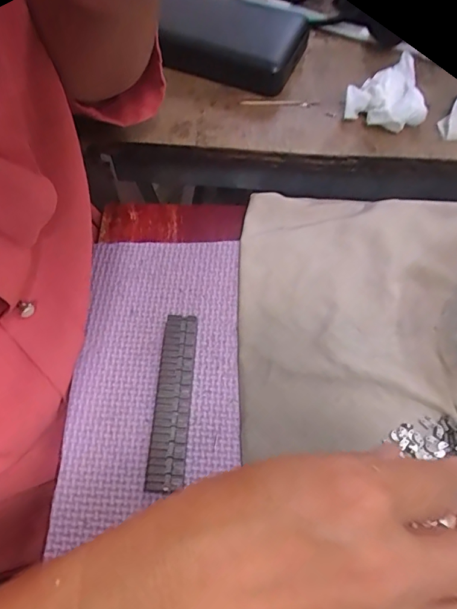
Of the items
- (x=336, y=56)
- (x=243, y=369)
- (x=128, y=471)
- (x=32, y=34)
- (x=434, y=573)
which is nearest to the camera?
(x=434, y=573)

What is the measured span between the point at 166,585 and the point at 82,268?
0.177 m

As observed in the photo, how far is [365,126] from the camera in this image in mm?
314

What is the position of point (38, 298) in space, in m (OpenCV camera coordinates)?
(-0.107, -0.003, 0.251)

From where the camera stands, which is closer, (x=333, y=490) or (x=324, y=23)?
(x=333, y=490)

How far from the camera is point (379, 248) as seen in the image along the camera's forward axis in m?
0.299

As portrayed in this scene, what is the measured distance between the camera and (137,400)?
0.835ft

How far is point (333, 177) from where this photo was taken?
13.23 inches

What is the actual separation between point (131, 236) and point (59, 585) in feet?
0.749

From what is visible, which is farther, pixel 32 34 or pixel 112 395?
pixel 112 395

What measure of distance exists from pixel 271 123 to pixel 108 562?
286mm

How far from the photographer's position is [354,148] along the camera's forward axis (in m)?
0.304

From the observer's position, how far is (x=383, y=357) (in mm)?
263

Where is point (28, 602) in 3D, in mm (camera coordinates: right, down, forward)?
(-60, 89, 134)

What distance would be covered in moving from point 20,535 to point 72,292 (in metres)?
0.162

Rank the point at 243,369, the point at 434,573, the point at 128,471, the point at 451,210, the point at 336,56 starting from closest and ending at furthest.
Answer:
the point at 434,573, the point at 128,471, the point at 243,369, the point at 451,210, the point at 336,56

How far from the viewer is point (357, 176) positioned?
32.6 centimetres

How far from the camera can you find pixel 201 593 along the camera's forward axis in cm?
12.7

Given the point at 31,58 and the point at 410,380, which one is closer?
the point at 31,58

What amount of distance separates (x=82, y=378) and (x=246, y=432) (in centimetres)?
10.0

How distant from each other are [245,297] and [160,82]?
0.480ft

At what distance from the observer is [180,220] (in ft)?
1.063

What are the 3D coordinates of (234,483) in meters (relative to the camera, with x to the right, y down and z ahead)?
(0.002, 0.059, 0.146)
